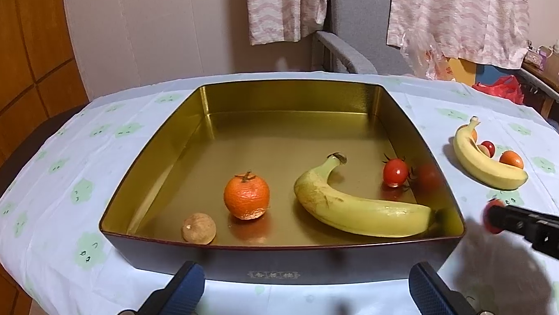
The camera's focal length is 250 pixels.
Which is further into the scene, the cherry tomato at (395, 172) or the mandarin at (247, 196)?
cherry tomato
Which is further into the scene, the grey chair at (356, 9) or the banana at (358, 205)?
grey chair
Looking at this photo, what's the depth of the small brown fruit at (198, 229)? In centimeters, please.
18.3
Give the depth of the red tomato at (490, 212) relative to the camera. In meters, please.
0.167
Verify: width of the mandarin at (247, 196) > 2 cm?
Yes
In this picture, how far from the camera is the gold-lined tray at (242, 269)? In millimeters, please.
160
